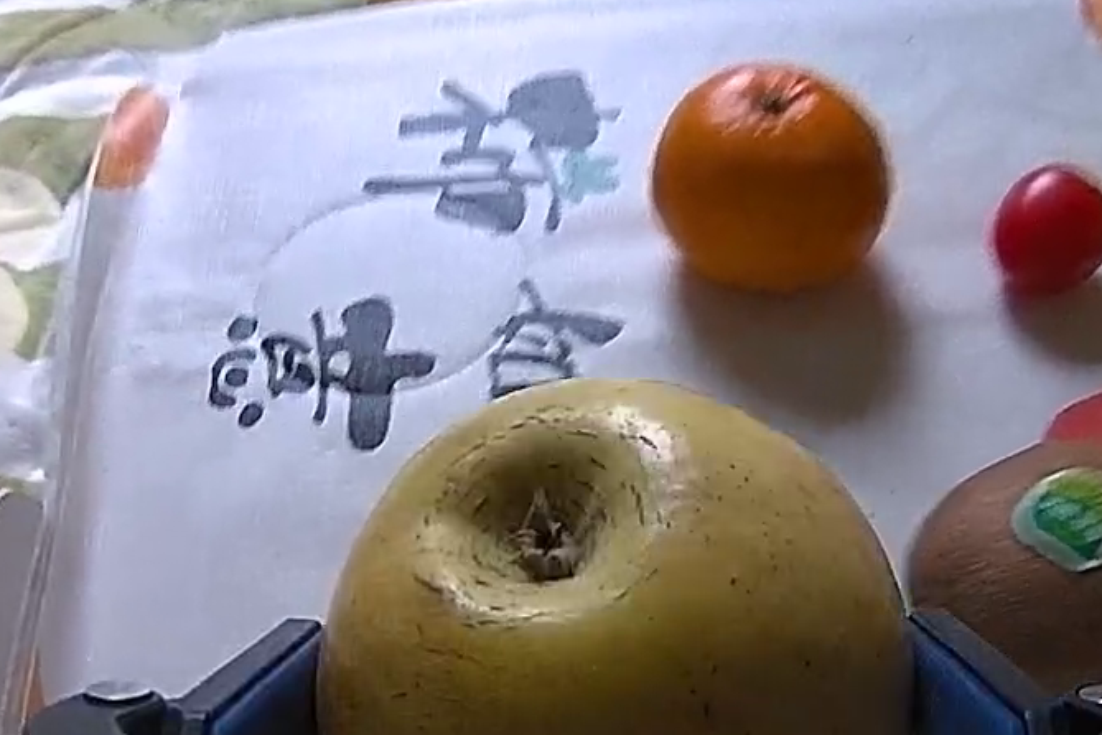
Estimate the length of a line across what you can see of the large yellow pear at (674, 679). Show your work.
True size ≈ 6.1 cm
Edges: (318, 679), (910, 679)
Apparent size = 910 - 318 = 592 px
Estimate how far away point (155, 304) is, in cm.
30.4
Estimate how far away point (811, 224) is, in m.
0.280
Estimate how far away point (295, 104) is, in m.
0.361
